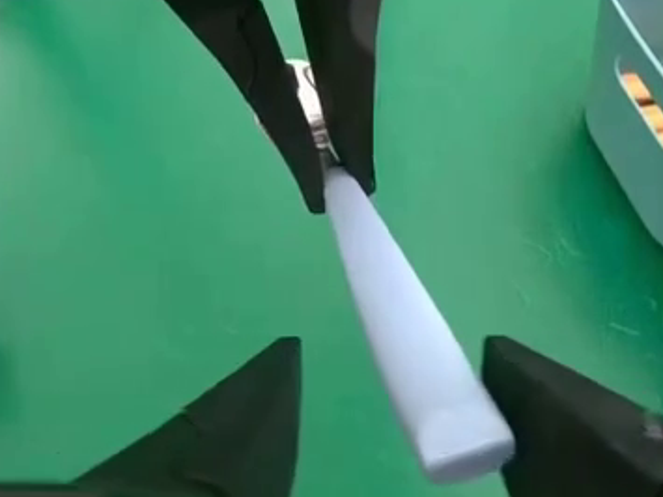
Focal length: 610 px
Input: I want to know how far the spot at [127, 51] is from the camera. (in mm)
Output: 499 millimeters
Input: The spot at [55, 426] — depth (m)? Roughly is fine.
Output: 0.37 meters
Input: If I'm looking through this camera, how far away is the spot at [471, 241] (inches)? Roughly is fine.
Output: 15 inches
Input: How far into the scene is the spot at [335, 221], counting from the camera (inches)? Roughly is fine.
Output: 5 inches
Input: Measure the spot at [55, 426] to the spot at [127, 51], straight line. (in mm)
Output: 302 millimeters
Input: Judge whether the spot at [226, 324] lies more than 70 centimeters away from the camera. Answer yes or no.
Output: no
